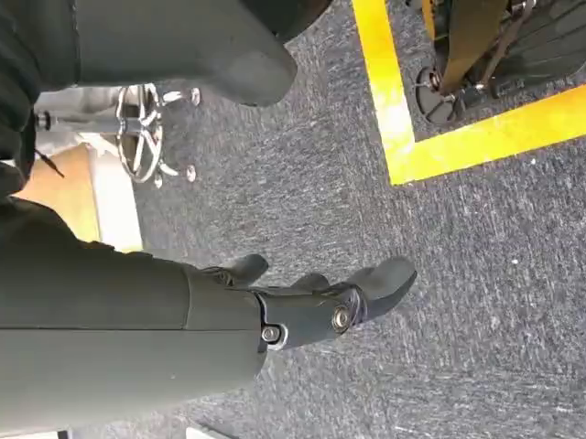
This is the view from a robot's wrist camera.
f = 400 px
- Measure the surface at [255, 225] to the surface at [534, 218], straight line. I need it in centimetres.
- Looks like 59.3 centimetres.
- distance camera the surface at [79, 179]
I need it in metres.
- Roughly 1.385 metres from the viewpoint.
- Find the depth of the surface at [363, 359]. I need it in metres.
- It's roughly 0.758 metres from the lens.
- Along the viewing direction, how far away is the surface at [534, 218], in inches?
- 20.8 inches.
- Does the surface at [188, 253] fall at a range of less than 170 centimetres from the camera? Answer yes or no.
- yes
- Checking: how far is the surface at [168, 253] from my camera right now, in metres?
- The camera is 1.251 metres from the surface at [168, 253].
